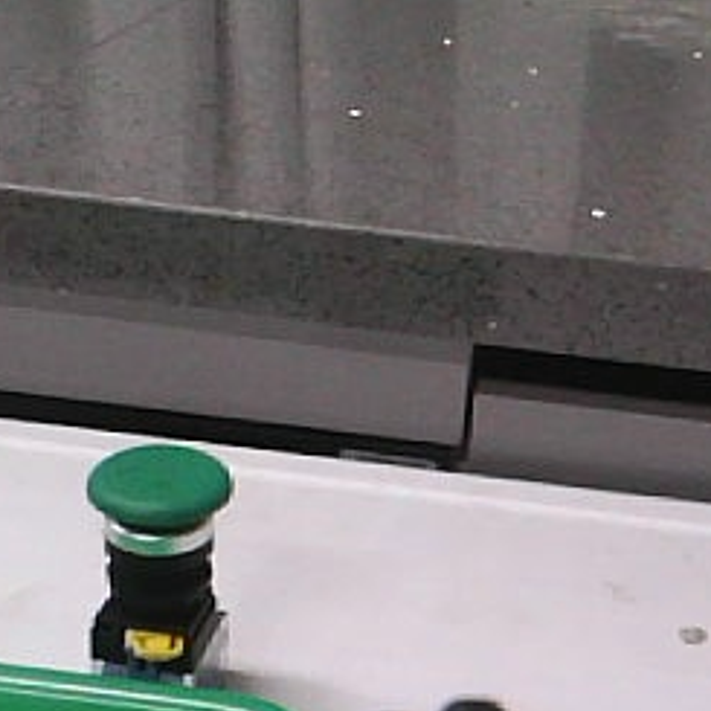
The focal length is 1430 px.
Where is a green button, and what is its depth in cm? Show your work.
Position in the image: (158, 488)
Edge pixels: (88, 488), (230, 488)
Size in the image = 230 - 88 = 142 px
Actual size ≈ 3.7 cm
Distance = focal length * actual size / size in the image = 1430 * 3.7 / 142 = 37.3 cm
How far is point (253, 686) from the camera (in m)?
0.428
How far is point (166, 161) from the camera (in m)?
0.563
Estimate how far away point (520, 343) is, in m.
0.520
